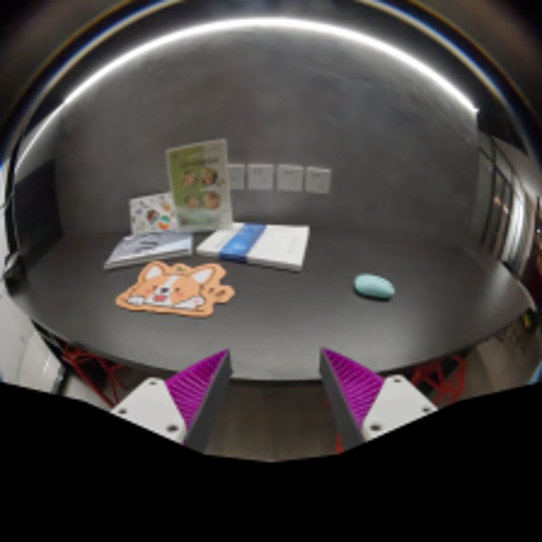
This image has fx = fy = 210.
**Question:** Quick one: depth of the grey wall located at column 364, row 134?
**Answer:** 23.5 inches

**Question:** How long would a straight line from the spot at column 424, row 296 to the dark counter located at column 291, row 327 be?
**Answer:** 15.2 inches

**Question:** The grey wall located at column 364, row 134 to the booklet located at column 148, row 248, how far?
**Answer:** 33.4 inches

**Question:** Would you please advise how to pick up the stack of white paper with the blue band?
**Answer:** Please grip it firmly by an edge and keep it level so that the sheets don't bend or slide apart.

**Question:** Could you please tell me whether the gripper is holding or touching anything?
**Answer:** The gripper's jaws are open and it isn't holding or touching anything.

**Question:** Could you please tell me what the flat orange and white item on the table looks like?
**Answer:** It is a flat mat or cutout shaped like a cartoon corgi dog.

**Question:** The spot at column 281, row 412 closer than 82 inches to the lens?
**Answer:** Yes

